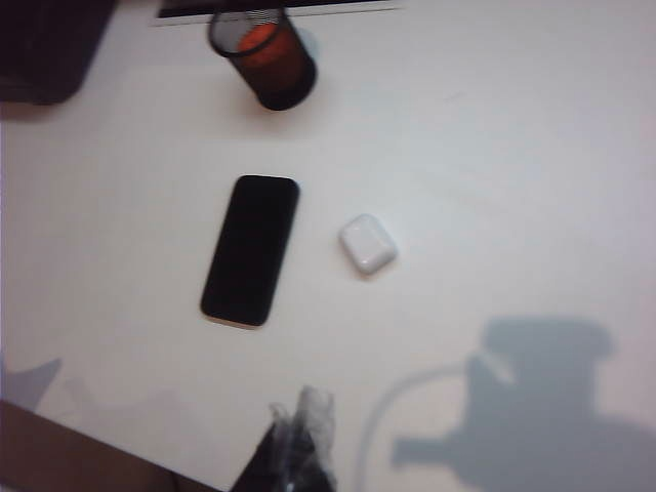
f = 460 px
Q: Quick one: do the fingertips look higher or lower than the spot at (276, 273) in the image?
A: Lower.
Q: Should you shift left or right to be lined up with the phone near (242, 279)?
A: Left.
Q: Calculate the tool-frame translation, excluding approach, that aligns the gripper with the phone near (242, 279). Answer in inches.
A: 3.7 inches to the left and 8.1 inches down.
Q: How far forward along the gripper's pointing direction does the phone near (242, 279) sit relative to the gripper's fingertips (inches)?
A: Approx. 13.1 inches.
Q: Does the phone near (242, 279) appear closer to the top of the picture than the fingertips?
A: Yes.
